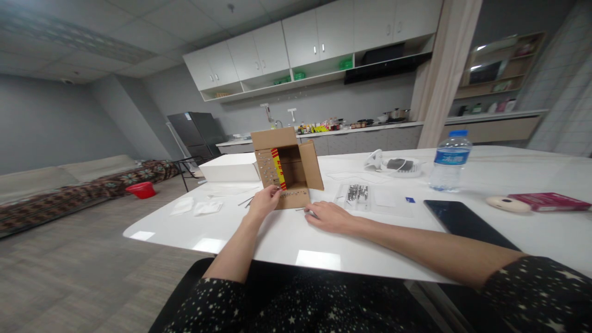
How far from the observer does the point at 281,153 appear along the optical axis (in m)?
0.633

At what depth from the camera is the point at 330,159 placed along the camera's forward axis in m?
0.914

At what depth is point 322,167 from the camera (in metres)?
0.808

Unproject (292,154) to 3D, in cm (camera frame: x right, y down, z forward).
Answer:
(-1.4, -8.1, 62.7)

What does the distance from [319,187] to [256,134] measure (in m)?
0.303

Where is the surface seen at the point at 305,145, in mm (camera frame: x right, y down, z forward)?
(30, -93, 440)

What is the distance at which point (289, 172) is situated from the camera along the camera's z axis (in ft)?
2.043

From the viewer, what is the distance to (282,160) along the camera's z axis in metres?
0.628

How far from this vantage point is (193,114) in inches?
97.98

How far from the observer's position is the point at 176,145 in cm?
364.7

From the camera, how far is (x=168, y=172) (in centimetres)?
389.7

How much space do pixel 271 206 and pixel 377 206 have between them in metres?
0.300

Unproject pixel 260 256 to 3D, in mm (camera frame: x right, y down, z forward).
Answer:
(-73, 243, 303)

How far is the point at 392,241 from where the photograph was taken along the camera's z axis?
259 millimetres

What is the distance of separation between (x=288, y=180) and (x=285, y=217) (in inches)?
9.02

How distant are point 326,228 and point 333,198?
170 mm

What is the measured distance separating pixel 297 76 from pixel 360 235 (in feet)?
8.932
